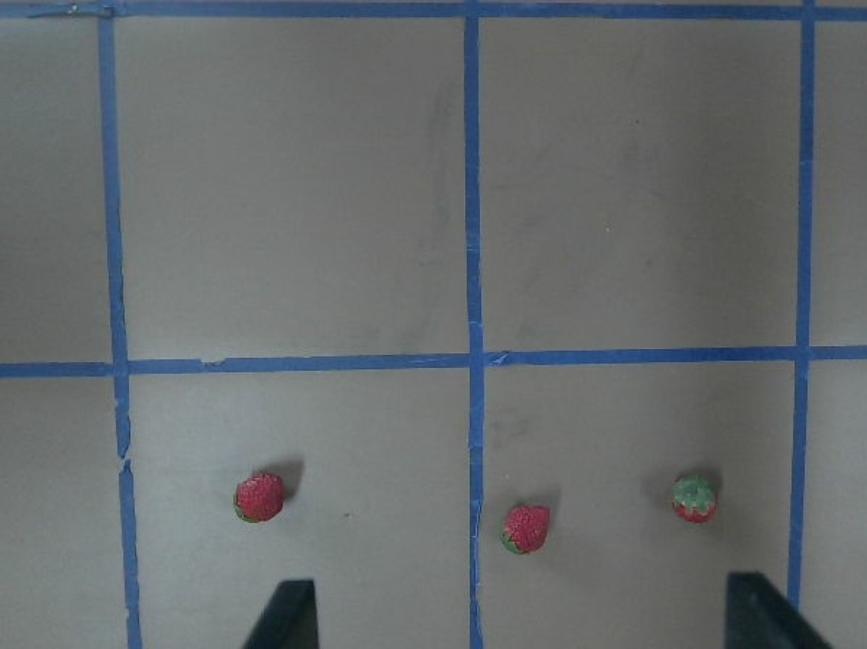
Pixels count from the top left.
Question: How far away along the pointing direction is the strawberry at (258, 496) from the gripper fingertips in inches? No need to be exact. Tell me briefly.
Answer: Around 11 inches to go.

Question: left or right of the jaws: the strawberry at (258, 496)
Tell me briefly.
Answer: The strawberry at (258, 496)? left.

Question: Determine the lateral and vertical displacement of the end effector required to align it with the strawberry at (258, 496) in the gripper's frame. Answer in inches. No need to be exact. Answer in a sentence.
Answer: The gripper should go 6 inches left and 3 inches down.

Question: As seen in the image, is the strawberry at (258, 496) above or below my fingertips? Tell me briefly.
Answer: The strawberry at (258, 496) appears above the fingertips in the image.

